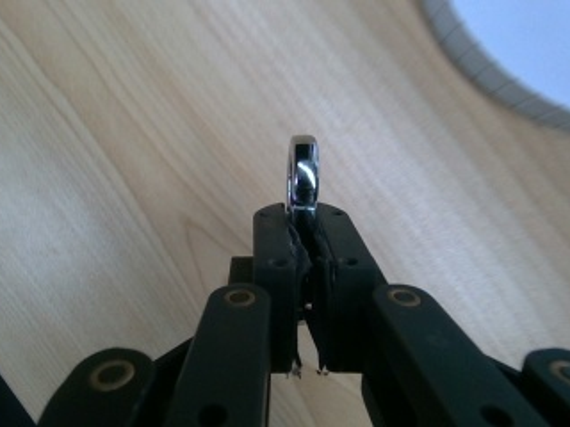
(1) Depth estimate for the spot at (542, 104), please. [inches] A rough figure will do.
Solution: Around 6 in
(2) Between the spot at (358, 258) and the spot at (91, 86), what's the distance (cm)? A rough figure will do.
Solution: Around 14 cm
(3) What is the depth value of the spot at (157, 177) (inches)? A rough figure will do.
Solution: Around 6 in
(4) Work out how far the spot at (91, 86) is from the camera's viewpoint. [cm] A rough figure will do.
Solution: Around 16 cm
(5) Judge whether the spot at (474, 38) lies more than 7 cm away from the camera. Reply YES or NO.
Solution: YES
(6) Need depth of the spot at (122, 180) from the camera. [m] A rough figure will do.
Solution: Around 0.16 m
